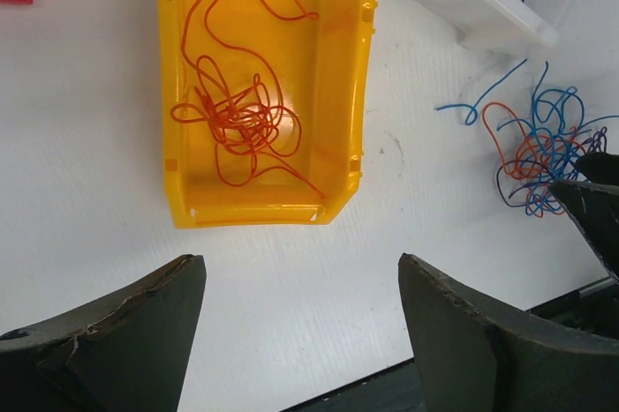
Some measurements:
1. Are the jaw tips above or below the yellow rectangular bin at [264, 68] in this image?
In the image, the jaw tips are below the yellow rectangular bin at [264, 68].
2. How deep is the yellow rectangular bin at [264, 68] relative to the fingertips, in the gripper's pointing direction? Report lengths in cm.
Approx. 18.5 cm.
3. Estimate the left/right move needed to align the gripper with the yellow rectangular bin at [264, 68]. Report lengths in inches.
Something like 1.2 in left.
